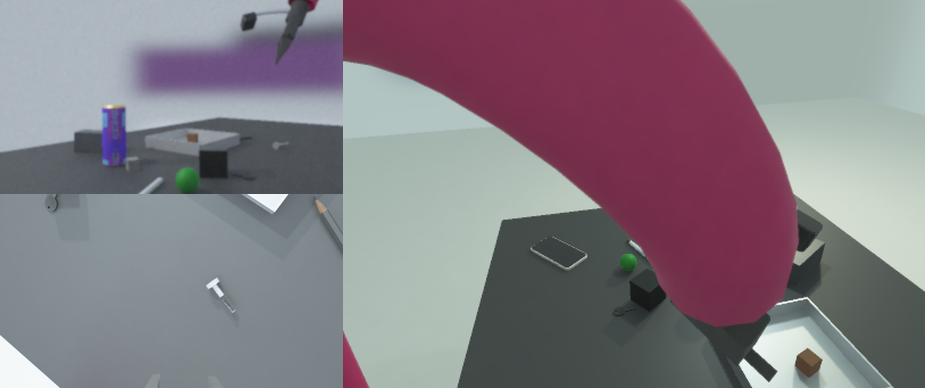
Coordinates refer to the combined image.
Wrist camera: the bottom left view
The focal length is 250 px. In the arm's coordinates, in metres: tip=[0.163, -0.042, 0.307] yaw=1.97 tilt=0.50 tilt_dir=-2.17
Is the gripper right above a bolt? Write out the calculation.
Bolt: at (221, 294)
Going straight down, the gripper lands at: (222, 286)
Gap right in the image ≈ -0.001 m
Gap up in the image ≈ -0.009 m
Image right, in the arm's axes = (cos(yaw), sin(yaw)) = (cos(1.97), sin(1.97)) = (-0.389, 0.921)
Image up, in the arm's axes = (-sin(yaw), cos(yaw)) = (-0.921, -0.389)
Move = gap right × image right + gap up × image up = -0.001 × (-0.389, 0.921) + (-0.009) × (-0.921, -0.389) = (0.009, 0.003) m
Goal = tip + move = (0.163, -0.042) + (0.009, 0.003) = (0.172, -0.039) m
Distance to move = √(0.009² + 0.003²) = 0.009 m
Lined up (within 0.02 m)? 0.009 < 0.02, so yes
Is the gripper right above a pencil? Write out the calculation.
Pencil: at (330, 223)
Going straight down, the gripper lands at: (222, 286)
Gap right in the image ≈ 0.115 m
Gap up in the image ≈ 0.087 m
Image right, in the arm's axes = (cos(yaw), sin(yaw)) = (cos(1.97), sin(1.97)) = (-0.389, 0.921)
Image up, in the arm's axes = (-sin(yaw), cos(yaw)) = (-0.921, -0.389)
Move = gap right × image right + gap up × image up = 0.115 × (-0.389, 0.921) + 0.087 × (-0.921, -0.389) = (-0.125, 0.072) m
Goal = tip + move = (0.163, -0.042) + (-0.125, 0.072) = (0.038, 0.030) m
Distance to move = √((-0.125)² + 0.072²) = 0.144 m
Lined up (within 0.02 m)? 0.144 ≥ 0.02, so no
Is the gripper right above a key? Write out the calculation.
Key: at (51, 203)
Going straight down, the gripper lands at: (222, 286)
Gap right in the image ≈ -0.273 m
Gap up in the image ≈ 0.106 m
Image right, in the arm's axes = (cos(yaw), sin(yaw)) = (cos(1.97), sin(1.97)) = (-0.389, 0.921)
Image up, in the arm's axes = (-sin(yaw), cos(yaw)) = (-0.921, -0.389)
Move = gap right × image right + gap up × image up = -0.273 × (-0.389, 0.921) + 0.106 × (-0.921, -0.389) = (0.009, -0.293) m
Goal = tip + move = (0.163, -0.042) + (0.009, -0.293) = (0.172, -0.335) m
Distance to move = √(0.009² + (-0.293)²) = 0.293 m
Lined up (within 0.02 m)? 0.293 ≥ 0.02, so no
